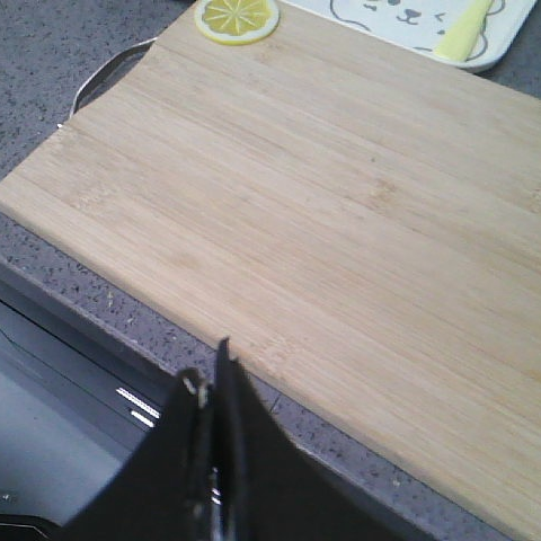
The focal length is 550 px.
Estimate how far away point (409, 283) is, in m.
0.28
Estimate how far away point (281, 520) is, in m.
0.06
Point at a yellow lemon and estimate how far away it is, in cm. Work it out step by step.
Location: (229, 21)
Endpoints: (195, 22), (277, 22)
Apparent size = 277 - 195 = 82 px
Actual size ~ 5.6 cm
Distance = focal length * actual size / apparent size = 550 * 5.6 / 82 = 37.6 cm
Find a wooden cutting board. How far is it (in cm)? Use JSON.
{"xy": [329, 200], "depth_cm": 30.8}
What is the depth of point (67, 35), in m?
0.41
